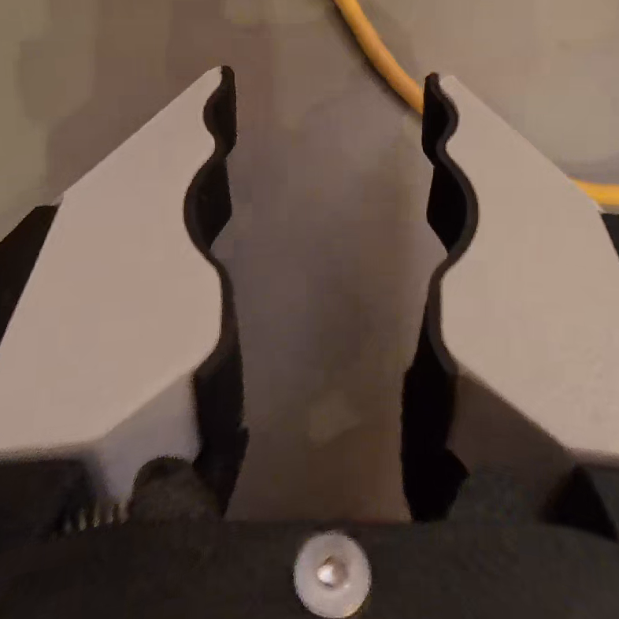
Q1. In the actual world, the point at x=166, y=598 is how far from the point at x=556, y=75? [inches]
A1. roughly 6.2 in

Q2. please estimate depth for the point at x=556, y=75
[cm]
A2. Somewhere near 16.2 cm.

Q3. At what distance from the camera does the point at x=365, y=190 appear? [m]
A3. Around 0.160 m.

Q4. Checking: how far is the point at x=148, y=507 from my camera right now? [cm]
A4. 6.4 cm from the camera.

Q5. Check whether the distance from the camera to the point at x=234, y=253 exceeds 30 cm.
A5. No.

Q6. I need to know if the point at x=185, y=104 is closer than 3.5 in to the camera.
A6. No.

